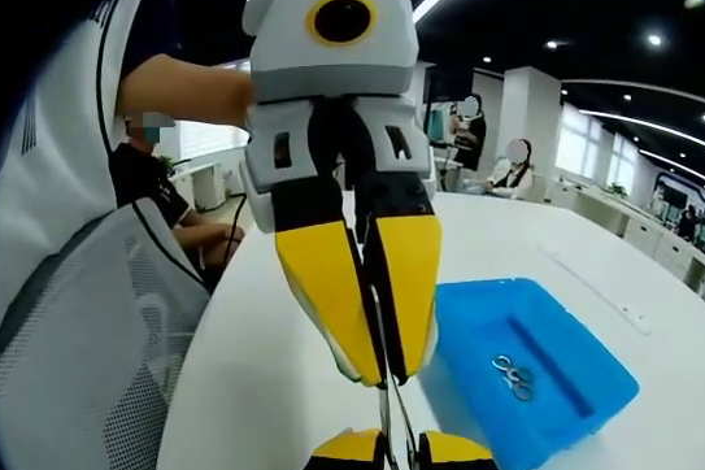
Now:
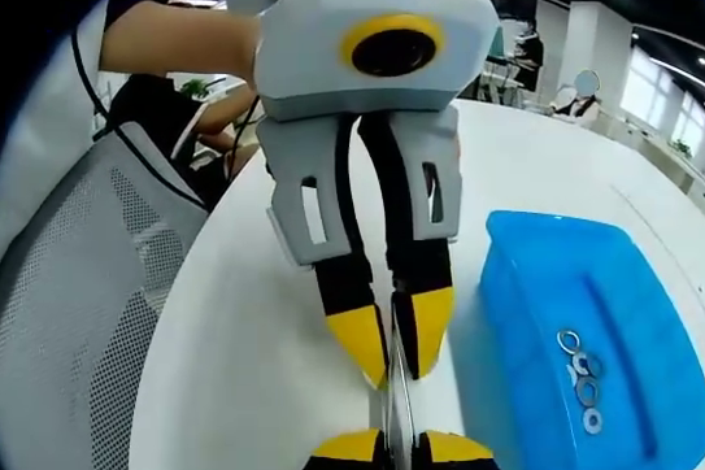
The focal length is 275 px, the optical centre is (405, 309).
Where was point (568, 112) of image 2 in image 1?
[504, 184]
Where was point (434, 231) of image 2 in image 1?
moved
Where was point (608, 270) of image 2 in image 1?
[526, 311]
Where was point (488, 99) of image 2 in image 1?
hidden
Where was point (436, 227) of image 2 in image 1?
moved
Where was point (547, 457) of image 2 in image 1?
[495, 423]
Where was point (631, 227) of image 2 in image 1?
[554, 278]
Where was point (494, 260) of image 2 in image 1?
[438, 314]
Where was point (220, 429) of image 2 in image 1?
[254, 442]
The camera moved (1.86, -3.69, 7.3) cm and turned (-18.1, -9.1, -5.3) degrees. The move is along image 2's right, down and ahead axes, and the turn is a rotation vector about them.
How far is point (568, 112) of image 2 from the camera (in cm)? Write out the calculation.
In image 1: (504, 184)
Lens distortion: too large to triangulate
Depth ≈ 147.7 cm
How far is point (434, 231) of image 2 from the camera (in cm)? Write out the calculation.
In image 1: it moved, so can't triangulate
Depth ≈ 11.2 cm
